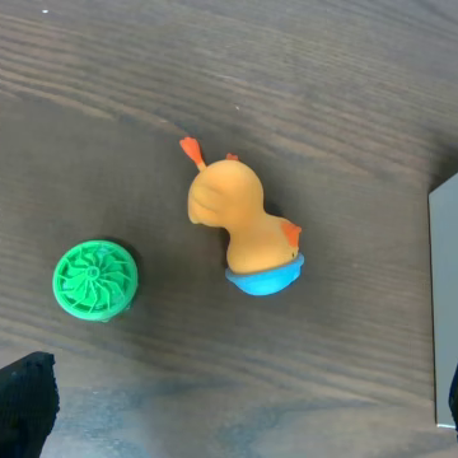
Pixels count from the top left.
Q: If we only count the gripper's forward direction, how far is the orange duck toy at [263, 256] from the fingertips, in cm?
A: Approximately 16.1 cm.
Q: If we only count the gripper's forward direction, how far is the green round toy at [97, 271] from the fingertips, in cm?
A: Approximately 15.1 cm.
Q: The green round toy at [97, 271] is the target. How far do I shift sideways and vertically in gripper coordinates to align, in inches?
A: Move the gripper 3.7 in left and 2.6 in down.
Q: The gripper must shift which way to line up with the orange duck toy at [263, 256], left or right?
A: From what I can see, right.
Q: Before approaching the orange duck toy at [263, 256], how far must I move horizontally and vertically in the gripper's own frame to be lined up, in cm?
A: The sideways and vertical offset from the gripper's axis to the orange duck toy at [263, 256] is 1.1 cm right and 6.0 cm down.
